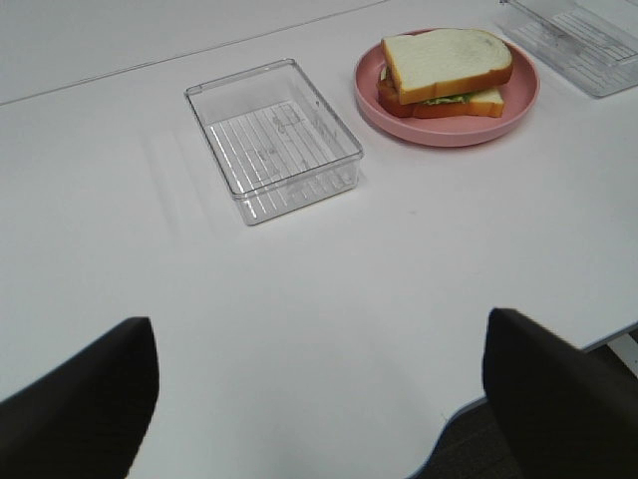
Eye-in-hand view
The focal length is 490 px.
Could you estimate how far the point at x=43, y=405 is from the camera?
A) 3 inches
B) 2 inches
C) 6 inches
D) 4 inches
A) 3 inches
Does the point at x=189, y=453 sit beyond the 6 inches mark from the camera?
A) Yes
B) No
A) Yes
Quick one: depth of the point at x=358, y=444?
A) 6 inches
B) 9 inches
C) 4 inches
D) 13 inches
D) 13 inches
How much distance lies between the point at x=358, y=444 and the point at x=43, y=405, point to point?
A) 6 inches
B) 46 inches
C) 23 inches
D) 12 inches
D) 12 inches
